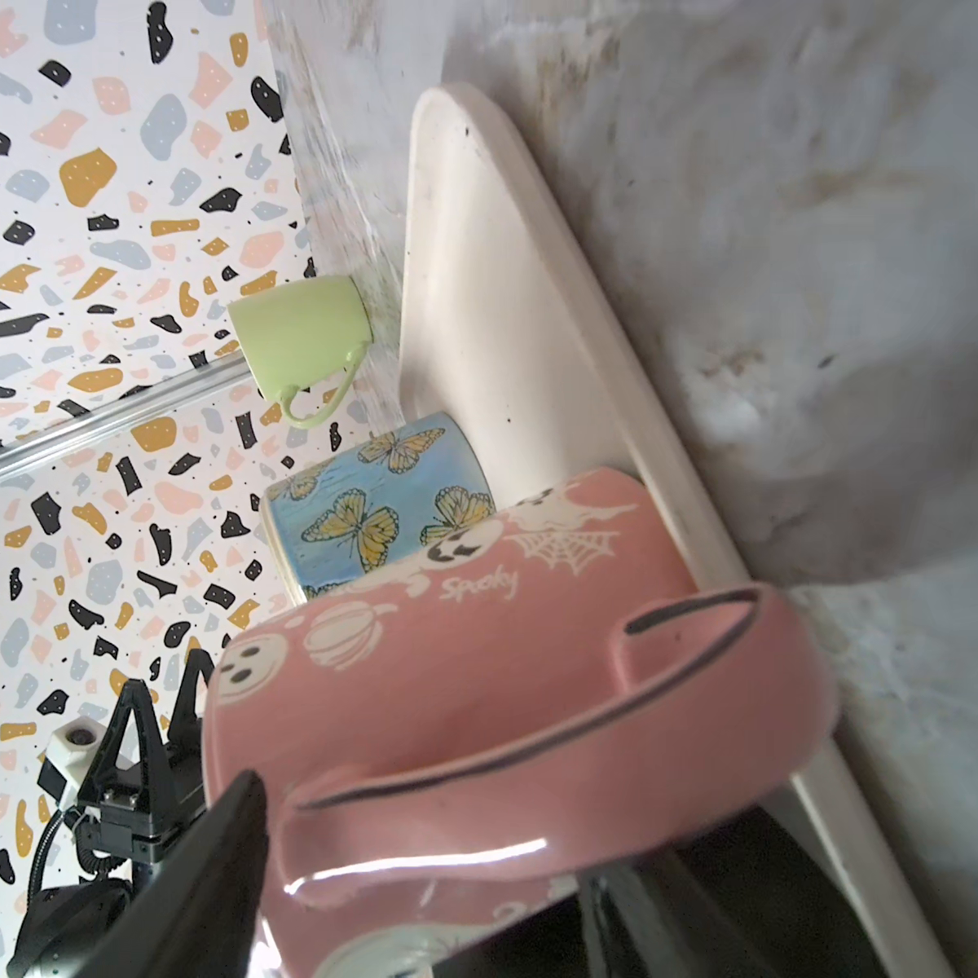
side offset from the jaws to the green mug at (x=303, y=331): left 9 cm
which closer to hand, the pink mug at (x=417, y=715) or the blue butterfly mug at (x=358, y=511): the pink mug
sensor-to-green mug at (x=303, y=331) distance: 44 cm
